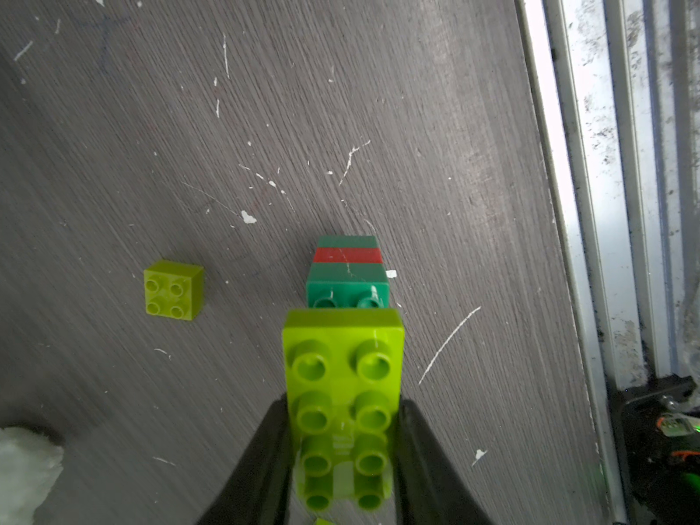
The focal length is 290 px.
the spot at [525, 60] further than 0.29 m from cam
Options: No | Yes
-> No
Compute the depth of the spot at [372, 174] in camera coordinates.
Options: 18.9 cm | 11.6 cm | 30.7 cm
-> 18.9 cm
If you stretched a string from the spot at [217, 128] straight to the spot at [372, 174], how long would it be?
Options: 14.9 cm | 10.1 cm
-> 10.1 cm
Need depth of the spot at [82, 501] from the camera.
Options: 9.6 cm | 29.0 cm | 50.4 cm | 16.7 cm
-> 29.0 cm
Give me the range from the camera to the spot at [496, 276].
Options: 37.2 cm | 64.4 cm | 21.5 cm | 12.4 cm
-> 21.5 cm
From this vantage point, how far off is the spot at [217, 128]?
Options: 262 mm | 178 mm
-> 178 mm
